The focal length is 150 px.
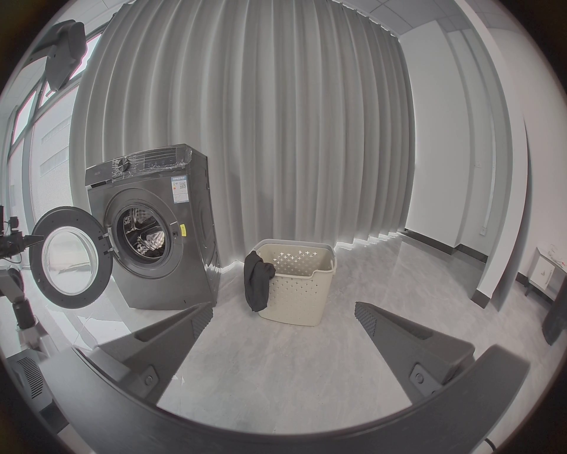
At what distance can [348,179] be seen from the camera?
126.5 centimetres

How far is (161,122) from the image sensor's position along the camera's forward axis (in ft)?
2.447

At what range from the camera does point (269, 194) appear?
109.8cm

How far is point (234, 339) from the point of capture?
1.937 ft

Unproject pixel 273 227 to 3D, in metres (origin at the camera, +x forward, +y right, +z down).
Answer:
(1.172, -0.080, 0.003)

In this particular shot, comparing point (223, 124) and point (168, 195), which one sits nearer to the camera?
point (168, 195)

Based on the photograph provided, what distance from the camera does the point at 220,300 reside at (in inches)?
32.45

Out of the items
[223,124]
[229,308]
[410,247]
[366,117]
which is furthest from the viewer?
[410,247]

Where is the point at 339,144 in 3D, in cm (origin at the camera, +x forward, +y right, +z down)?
(111.8, 45.2, -66.4)

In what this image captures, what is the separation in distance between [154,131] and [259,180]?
0.832 meters

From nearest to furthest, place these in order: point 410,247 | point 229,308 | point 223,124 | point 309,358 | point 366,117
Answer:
point 309,358 → point 229,308 → point 223,124 → point 366,117 → point 410,247

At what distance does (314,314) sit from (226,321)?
445 millimetres

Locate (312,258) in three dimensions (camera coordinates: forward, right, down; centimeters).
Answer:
(80.2, 15.2, 16.8)

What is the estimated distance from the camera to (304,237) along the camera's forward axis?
51.51 inches

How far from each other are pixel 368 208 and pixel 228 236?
133.3 cm

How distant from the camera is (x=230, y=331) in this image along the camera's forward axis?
0.630m

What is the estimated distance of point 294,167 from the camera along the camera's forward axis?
1084 millimetres

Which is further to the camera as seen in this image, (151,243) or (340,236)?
(340,236)

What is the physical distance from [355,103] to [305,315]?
1634 mm

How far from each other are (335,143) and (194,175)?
1052 mm

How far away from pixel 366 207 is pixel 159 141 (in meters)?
1.838

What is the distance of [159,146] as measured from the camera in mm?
788

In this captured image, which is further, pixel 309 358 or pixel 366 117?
pixel 366 117
